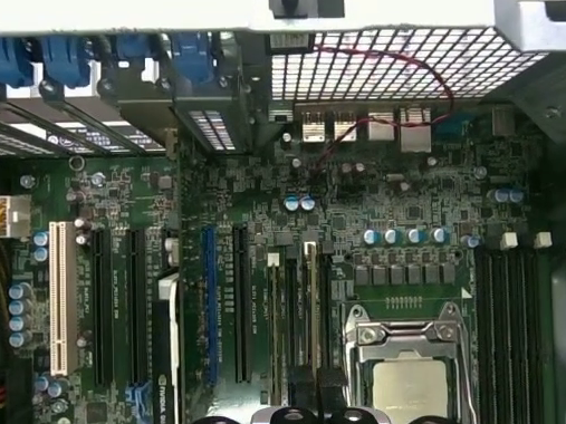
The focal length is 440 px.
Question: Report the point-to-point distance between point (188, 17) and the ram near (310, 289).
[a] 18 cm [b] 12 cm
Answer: a

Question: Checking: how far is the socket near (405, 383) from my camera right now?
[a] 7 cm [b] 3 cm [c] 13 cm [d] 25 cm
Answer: d

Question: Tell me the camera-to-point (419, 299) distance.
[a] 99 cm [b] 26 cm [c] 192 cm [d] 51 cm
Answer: b

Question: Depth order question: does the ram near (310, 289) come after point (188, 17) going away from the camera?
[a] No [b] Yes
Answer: b

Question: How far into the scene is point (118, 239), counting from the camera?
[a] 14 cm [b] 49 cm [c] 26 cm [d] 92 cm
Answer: c

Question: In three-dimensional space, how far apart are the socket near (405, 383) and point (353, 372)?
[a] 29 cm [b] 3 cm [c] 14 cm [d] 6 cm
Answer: b

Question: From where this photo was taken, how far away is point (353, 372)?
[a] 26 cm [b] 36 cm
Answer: a

